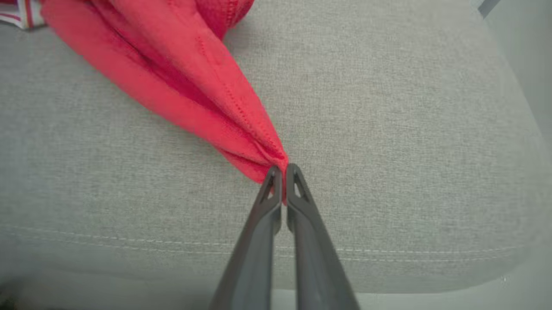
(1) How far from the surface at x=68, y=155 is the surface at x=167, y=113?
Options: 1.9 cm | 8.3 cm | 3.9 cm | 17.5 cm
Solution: 8.3 cm
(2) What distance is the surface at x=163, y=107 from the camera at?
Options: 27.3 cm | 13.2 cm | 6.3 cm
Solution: 13.2 cm
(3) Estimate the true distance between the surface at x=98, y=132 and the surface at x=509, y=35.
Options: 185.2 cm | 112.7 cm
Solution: 112.7 cm
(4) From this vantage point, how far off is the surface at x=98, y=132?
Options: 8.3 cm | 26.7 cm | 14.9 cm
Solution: 14.9 cm
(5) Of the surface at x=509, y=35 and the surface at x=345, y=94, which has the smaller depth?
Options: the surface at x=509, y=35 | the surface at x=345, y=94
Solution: the surface at x=345, y=94
